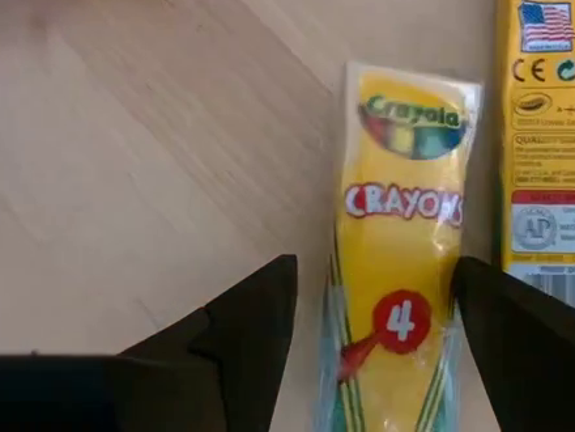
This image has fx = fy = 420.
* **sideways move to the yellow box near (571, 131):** right by 5 centimeters
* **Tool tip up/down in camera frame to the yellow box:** up
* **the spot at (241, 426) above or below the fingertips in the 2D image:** below
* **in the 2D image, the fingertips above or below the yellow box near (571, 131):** below
